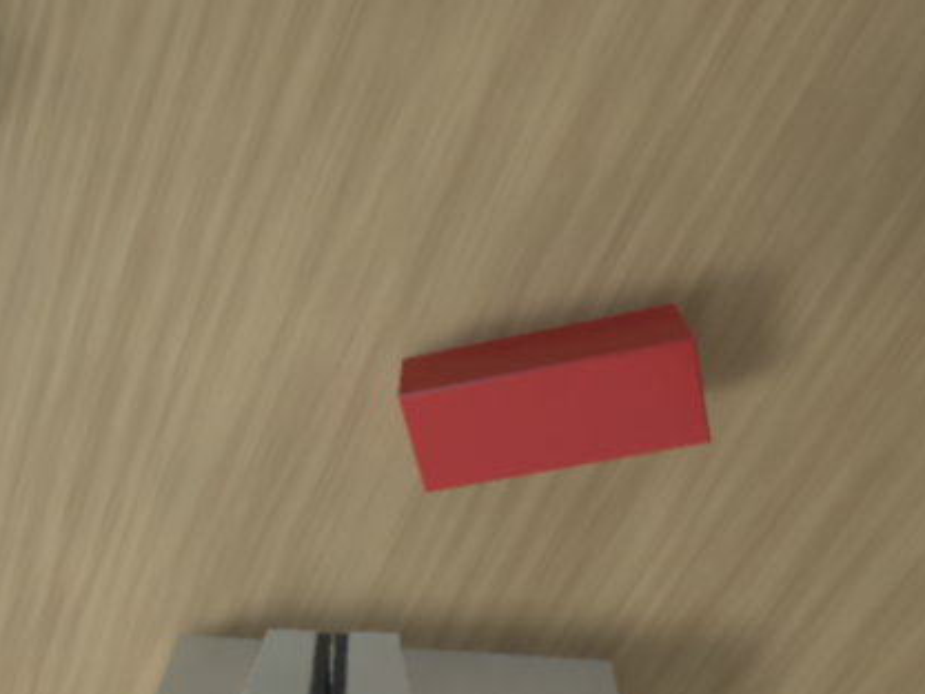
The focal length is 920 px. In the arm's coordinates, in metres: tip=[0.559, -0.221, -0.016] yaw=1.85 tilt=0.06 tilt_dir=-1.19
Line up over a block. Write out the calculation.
Block: pixel (555, 400)
Where the gripper would land: (379, 389)
Gap right in the picture ~ 0.035 m
Gap up in the picture ~ 0.010 m
Picture right, in the arm's axes = (cos(yaw), sin(yaw)) = (cos(1.85), sin(1.85)) = (-0.276, 0.961)
Picture up, in the arm's axes = (-sin(yaw), cos(yaw)) = (-0.961, -0.276)
Move = gap right * picture right + gap up * picture up = 0.035 * (-0.276, 0.961) + 0.010 * (-0.961, -0.276) = (-0.019, 0.031) m
Target = tip + move = (0.559, -0.221) + (-0.019, 0.031) = (0.540, -0.190) m
Length of the move = sqrt((-0.019)**2 + 0.031**2) = 0.036 m
Lined up before moving (within 0.02 m)? 0.036 >= 0.02, so no
